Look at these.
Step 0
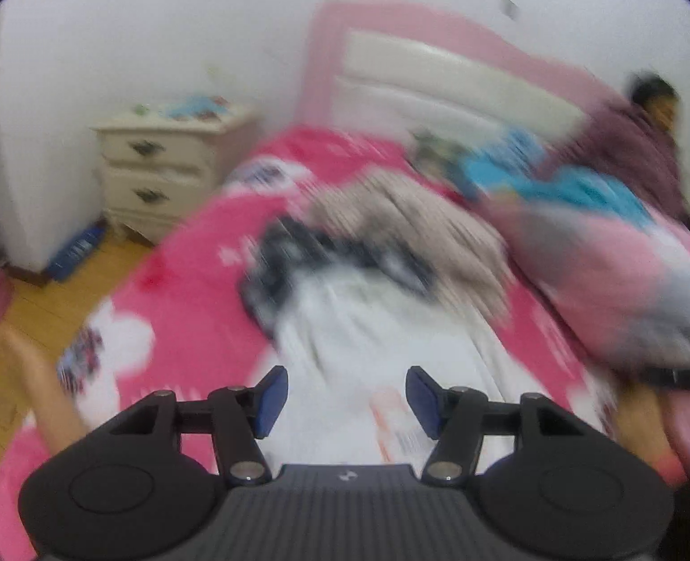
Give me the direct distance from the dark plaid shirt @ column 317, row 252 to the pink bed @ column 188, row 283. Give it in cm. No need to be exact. 19
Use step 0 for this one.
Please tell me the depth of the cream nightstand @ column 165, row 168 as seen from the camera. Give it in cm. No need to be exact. 96
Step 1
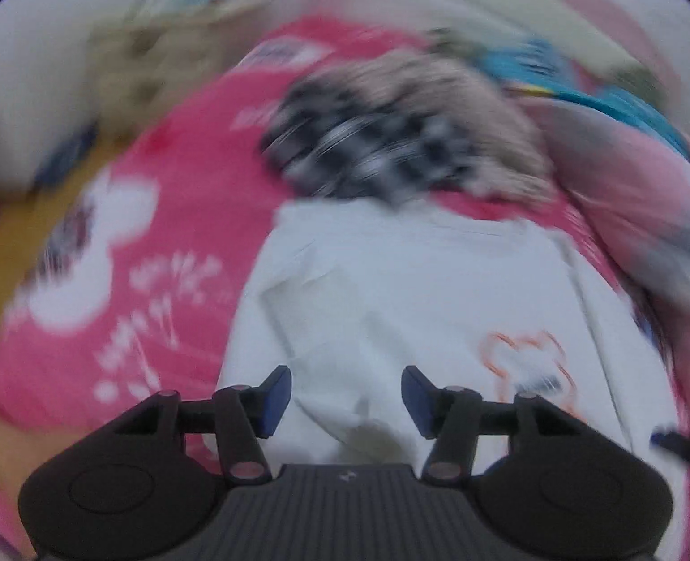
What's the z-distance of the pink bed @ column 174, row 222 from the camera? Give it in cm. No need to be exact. 30
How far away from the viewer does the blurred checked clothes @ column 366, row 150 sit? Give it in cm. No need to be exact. 33
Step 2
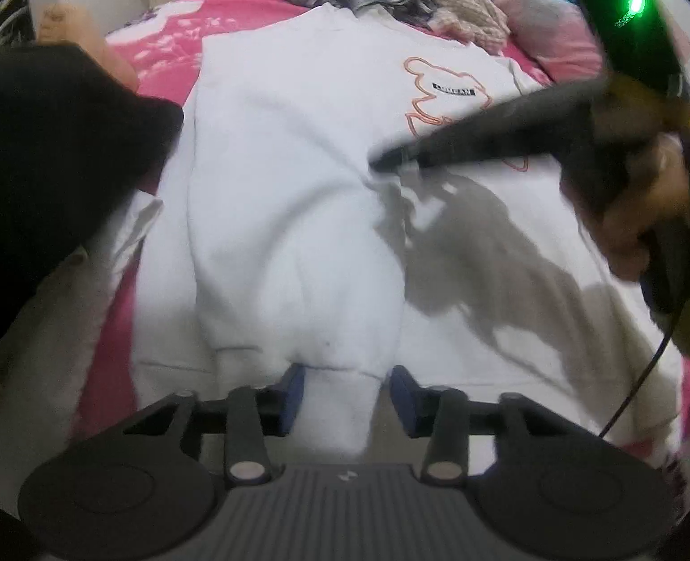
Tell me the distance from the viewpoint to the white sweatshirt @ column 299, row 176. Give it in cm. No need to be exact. 21
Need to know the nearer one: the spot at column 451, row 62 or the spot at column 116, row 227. spot at column 116, row 227
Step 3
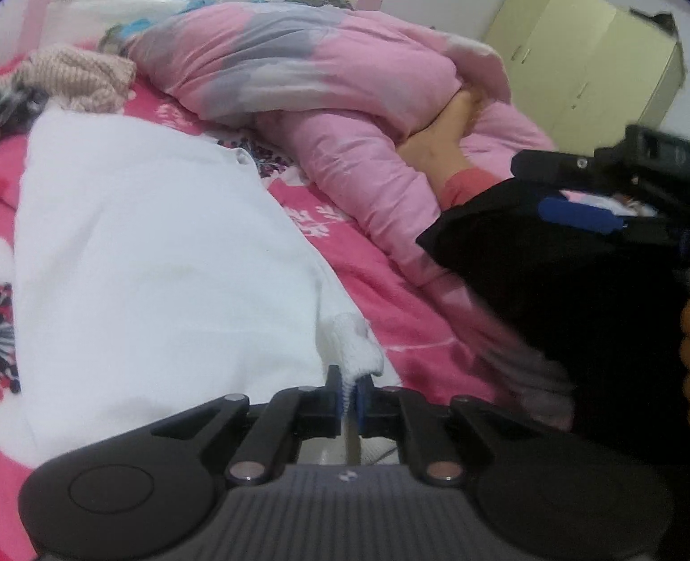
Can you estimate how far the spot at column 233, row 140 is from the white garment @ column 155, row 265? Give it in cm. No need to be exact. 32
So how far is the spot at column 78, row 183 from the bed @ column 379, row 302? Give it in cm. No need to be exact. 35
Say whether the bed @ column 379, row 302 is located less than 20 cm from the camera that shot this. no
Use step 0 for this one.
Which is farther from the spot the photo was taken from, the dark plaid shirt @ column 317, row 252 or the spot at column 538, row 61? spot at column 538, row 61
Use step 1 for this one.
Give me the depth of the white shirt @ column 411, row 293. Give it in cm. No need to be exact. 31
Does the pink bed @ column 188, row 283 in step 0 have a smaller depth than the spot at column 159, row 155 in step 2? no
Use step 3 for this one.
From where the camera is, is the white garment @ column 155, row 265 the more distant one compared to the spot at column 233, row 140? no
